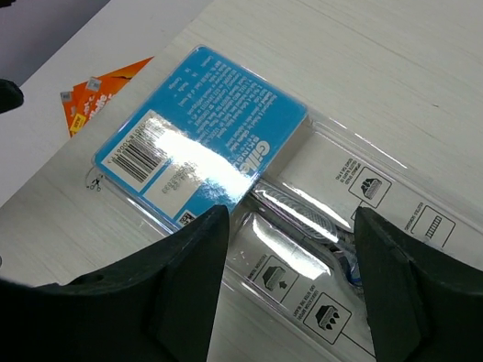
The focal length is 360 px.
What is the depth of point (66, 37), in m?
0.70
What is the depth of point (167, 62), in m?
0.21
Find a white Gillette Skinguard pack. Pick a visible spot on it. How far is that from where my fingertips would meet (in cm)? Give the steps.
Where the fingertips would meet: at (284, 208), depth: about 14.9 cm
White Gillette Skinguard pack: at (217, 137), depth: about 16.8 cm
Forward = object depth - fingertip depth = 16.8 - 14.9 = 1.9 cm
Right of the fingertips: about -3.2 cm
Down from the fingertips: about -3.1 cm
Total distance = sqrt(forward^2 + right^2 + down^2) = sqrt(1.9^2 + (-3.2)^2 + (-3.1)^2) = 4.8 cm
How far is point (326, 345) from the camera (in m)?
0.15
